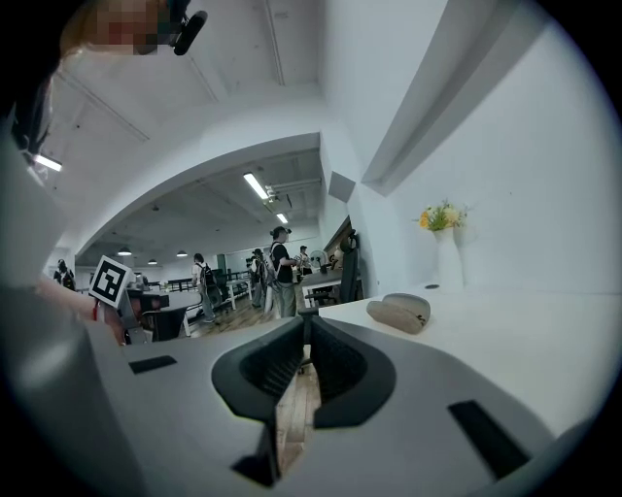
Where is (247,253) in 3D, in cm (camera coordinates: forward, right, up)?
(445.3, -201.7, -29.5)

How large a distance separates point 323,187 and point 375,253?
2711 mm

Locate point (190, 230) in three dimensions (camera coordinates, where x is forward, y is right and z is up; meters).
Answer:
(4.220, -4.162, 0.486)

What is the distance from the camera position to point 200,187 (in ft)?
9.869

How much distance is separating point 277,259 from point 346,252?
40.76 inches

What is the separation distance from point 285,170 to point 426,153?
316.6 cm

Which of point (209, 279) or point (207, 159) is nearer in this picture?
point (207, 159)

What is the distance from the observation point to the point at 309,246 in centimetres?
479.9

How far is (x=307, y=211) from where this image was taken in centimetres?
472.2

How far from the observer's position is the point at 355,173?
1.037m

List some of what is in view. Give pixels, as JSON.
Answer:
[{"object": "glasses case", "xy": [400, 312]}]

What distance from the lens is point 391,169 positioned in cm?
83.2

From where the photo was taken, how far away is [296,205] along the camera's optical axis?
465.7 centimetres

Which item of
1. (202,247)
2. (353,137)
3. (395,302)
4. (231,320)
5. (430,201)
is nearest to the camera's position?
(395,302)

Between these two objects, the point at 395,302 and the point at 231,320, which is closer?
the point at 395,302

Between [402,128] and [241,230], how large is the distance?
15.668ft

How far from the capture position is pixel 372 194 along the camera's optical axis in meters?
1.007

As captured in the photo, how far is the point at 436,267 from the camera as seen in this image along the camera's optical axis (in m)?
0.595
